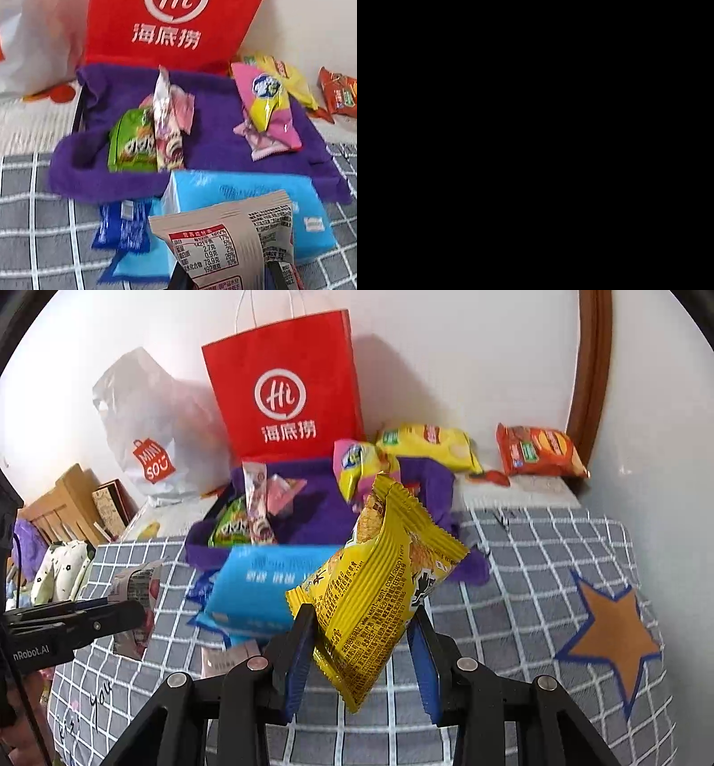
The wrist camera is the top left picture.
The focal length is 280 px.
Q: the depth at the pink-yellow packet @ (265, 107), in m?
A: about 0.321 m
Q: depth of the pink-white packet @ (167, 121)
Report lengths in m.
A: about 0.292 m
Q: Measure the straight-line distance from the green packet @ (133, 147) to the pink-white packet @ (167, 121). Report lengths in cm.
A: about 4.7 cm
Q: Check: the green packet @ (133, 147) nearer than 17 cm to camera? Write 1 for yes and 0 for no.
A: 0
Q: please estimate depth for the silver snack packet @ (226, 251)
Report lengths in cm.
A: about 10.3 cm
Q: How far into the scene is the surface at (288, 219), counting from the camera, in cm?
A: about 11.5 cm
